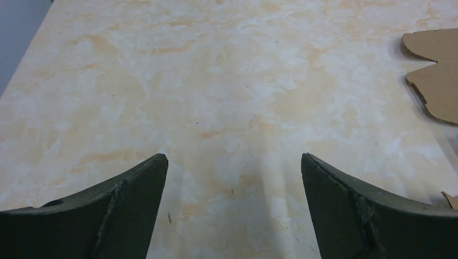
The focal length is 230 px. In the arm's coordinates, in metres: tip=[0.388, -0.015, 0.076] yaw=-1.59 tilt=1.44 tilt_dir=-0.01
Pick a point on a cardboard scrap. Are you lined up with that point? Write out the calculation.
Cardboard scrap: at (433, 44)
Going straight down, the gripper lands at: (238, 189)
Offset right in the image ≈ 0.226 m
Offset up in the image ≈ 0.161 m
Image right, in the arm's axes = (cos(yaw), sin(yaw)) = (cos(-1.59), sin(-1.59)) = (-0.019, -1.000)
Image up, in the arm's axes = (-sin(yaw), cos(yaw)) = (1.000, -0.019)
Move = offset right × image right + offset up × image up = 0.226 × (-0.019, -1.000) + 0.161 × (1.000, -0.019) = (0.157, -0.229) m
Goal = tip + move = (0.388, -0.015) + (0.157, -0.229) = (0.545, -0.244) m
Distance to move = √(0.157² + (-0.229)²) = 0.278 m
Lined up (within 0.02 m)? 0.278 ≥ 0.02, so no
